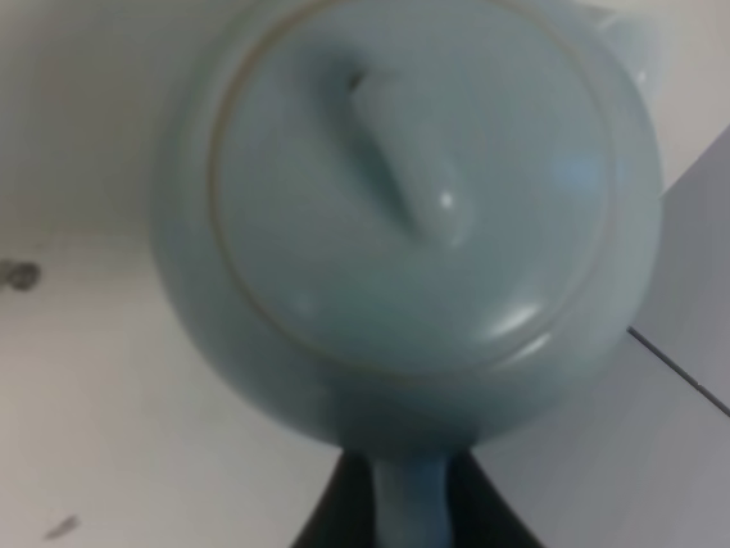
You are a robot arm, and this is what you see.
The spot at pixel 286,483 sits 34.5 centimeters from the camera.
Weighing the spot at pixel 53,30 against the spot at pixel 662,492 for camera distance, the nearer is the spot at pixel 53,30.
Relative to the camera, the spot at pixel 182,21 sits at a depth of 17.0 centimeters.
A straight line from the spot at pixel 53,30 to the spot at pixel 263,530 would be 26.6 centimeters long.
Measured from the camera, the spot at pixel 263,530 is 36.1 centimeters away.
Going straight from the spot at pixel 182,21 to the spot at pixel 48,48 covers 2.9 centimeters.
From the spot at pixel 662,492 to the spot at pixel 286,483 it is 26.0 centimeters.
